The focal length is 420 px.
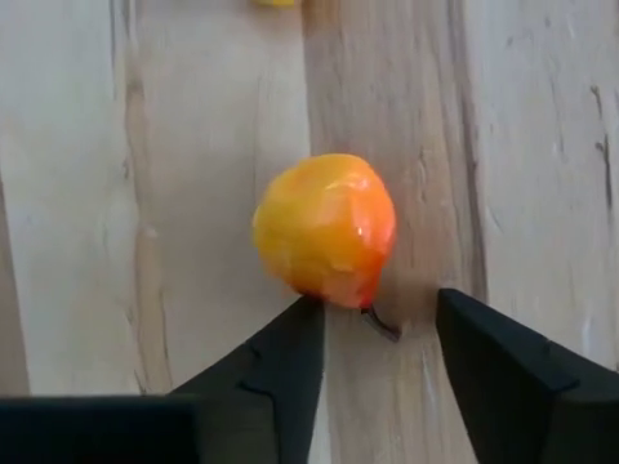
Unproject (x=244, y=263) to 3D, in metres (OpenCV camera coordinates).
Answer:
(-0.017, 0.008, 0.112)

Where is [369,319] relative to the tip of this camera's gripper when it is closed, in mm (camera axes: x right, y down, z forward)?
(-5, 4, 1)

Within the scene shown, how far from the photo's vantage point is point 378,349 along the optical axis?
109 millimetres

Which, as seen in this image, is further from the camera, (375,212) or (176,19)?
(176,19)

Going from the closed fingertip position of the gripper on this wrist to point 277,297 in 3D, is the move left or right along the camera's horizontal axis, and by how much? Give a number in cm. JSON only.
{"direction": "left", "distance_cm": 2.9}

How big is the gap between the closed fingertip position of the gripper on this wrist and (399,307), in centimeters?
0.3

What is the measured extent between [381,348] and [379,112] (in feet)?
0.199

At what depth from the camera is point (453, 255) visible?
103 millimetres

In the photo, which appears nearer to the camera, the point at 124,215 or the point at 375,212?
the point at 375,212

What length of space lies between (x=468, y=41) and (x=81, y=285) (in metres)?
0.120

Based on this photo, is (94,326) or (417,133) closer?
(417,133)

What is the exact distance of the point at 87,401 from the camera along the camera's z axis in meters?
0.036

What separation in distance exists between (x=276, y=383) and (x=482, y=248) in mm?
66

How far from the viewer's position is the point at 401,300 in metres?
0.106

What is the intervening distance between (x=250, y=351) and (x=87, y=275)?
0.234ft

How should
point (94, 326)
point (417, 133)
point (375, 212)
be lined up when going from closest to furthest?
point (375, 212) → point (417, 133) → point (94, 326)

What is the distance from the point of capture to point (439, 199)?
0.335ft

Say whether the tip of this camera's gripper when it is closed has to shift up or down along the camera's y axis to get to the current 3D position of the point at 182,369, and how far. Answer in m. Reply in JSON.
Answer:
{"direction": "down", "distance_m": 0.019}

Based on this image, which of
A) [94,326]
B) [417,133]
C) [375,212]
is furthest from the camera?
[94,326]

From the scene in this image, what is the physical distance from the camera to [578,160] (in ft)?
0.313

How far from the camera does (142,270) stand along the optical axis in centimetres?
11.8

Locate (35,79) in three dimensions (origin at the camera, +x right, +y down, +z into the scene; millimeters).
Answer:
(-72, -40, 117)

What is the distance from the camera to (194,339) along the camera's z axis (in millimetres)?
117

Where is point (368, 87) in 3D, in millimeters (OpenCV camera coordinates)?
(15, -36, 102)

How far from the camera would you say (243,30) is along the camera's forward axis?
0.106m

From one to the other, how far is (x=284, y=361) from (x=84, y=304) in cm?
8.0

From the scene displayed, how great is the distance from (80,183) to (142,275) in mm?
30
